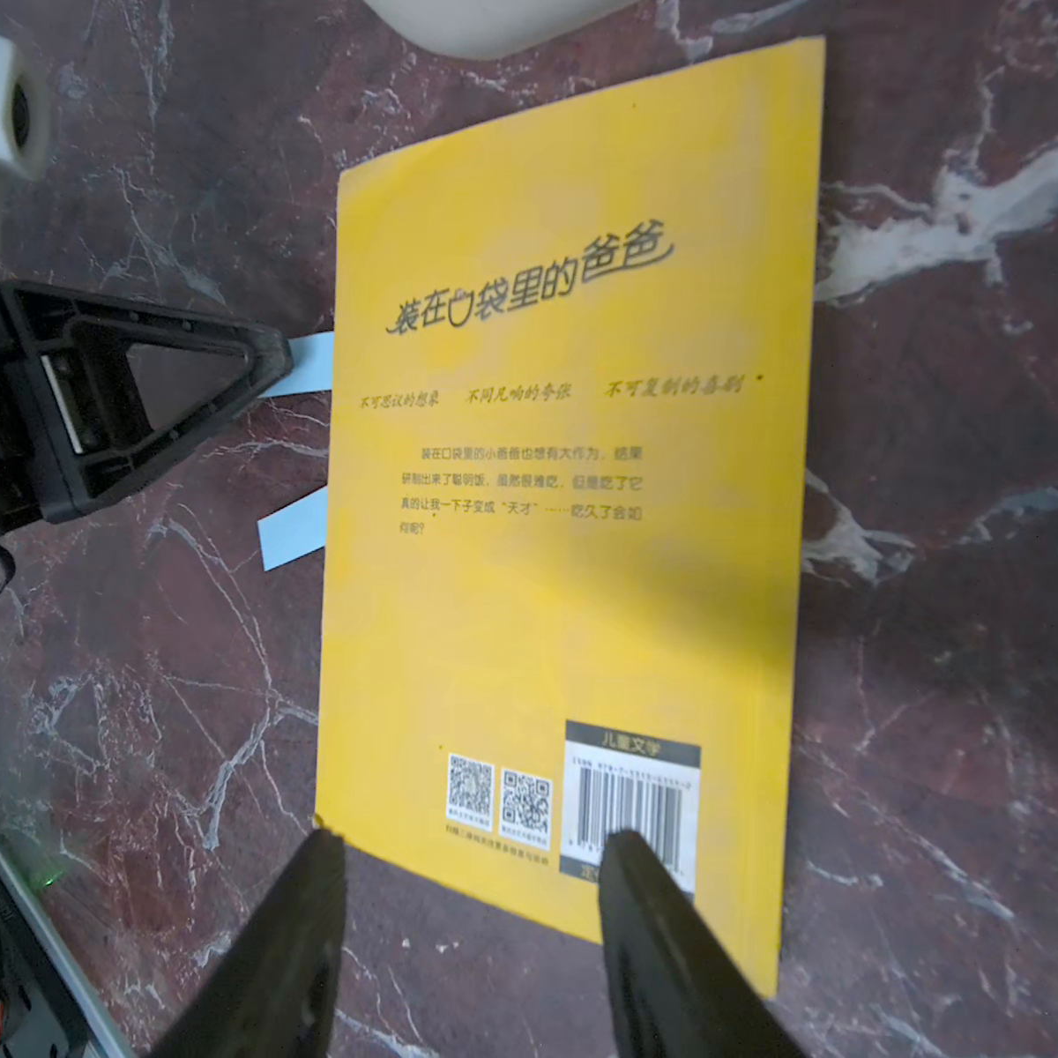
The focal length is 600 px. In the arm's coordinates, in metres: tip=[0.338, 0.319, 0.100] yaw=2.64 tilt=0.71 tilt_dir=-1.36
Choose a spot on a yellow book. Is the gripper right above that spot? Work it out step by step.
Yellow book: pixel (574, 255)
Going straight down, the gripper lands at: (603, 741)
Gap right in the image ~ -0.006 m
Gap up in the image ~ 0.122 m
Image right, in the arm's axes = (cos(yaw), sin(yaw)) = (cos(2.64), sin(2.64)) = (-0.877, 0.481)
Image up, in the arm's axes = (-sin(yaw), cos(yaw)) = (-0.481, -0.877)
Move = gap right * image right + gap up * image up = -0.006 * (-0.877, 0.481) + 0.122 * (-0.481, -0.877) = (-0.053, -0.110) m
Goal = tip + move = (0.338, 0.319) + (-0.053, -0.110) = (0.285, 0.209) m
Distance to move = sqrt((-0.053)**2 + (-0.110)**2) = 0.122 m
Lined up (within 0.02 m)? 0.122 >= 0.02, so no
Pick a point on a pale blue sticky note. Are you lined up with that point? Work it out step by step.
Pale blue sticky note: pixel (292, 531)
Going straight down, the gripper lands at: (603, 741)
Gap right in the image ~ -0.134 m
Gap up in the image ~ 0.054 m
Image right, in the arm's axes = (cos(yaw), sin(yaw)) = (cos(2.64), sin(2.64)) = (-0.877, 0.481)
Image up, in the arm's axes = (-sin(yaw), cos(yaw)) = (-0.481, -0.877)
Move = gap right * image right + gap up * image up = -0.134 * (-0.877, 0.481) + 0.054 * (-0.481, -0.877) = (0.092, -0.112) m
Goal = tip + move = (0.338, 0.319) + (0.092, -0.112) = (0.430, 0.207) m
Distance to move = sqrt(0.092**2 + (-0.112)**2) = 0.145 m
Lined up (within 0.02 m)? 0.145 >= 0.02, so no
